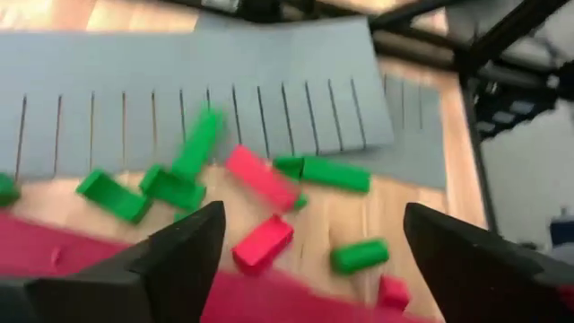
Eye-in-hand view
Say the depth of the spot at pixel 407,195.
0.402 m

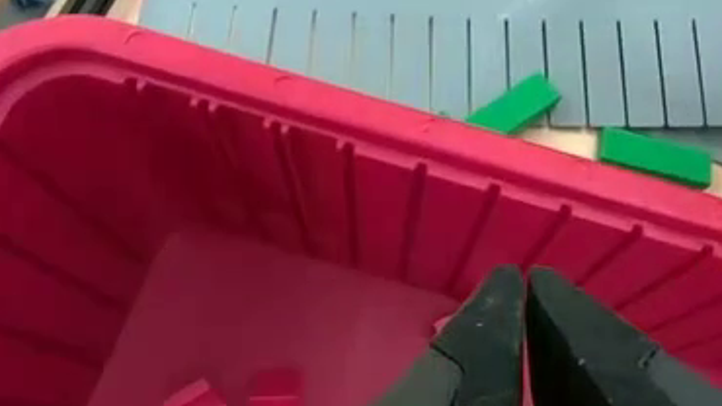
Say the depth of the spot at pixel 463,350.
0.073 m

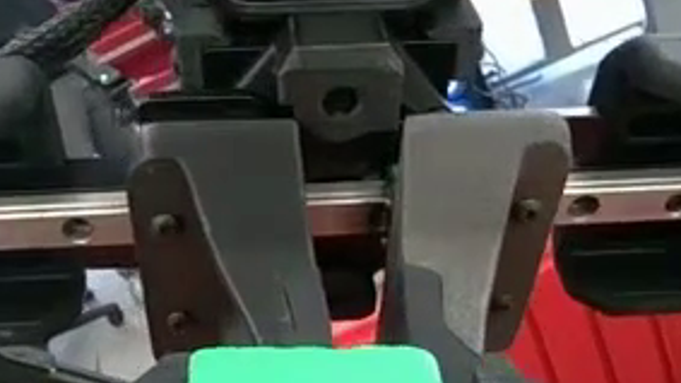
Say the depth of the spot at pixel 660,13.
1.961 m

